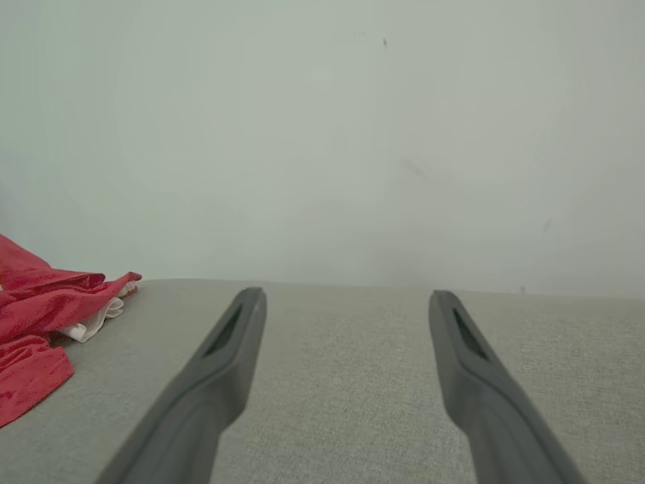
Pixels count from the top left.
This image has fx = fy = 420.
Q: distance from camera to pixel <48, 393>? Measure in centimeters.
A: Roughly 34.0 cm from the viewpoint.
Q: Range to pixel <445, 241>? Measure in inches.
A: Pixel <445, 241> sits about 22.2 in away.
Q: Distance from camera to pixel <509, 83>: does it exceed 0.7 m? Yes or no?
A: No.
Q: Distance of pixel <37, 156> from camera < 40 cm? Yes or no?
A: No.
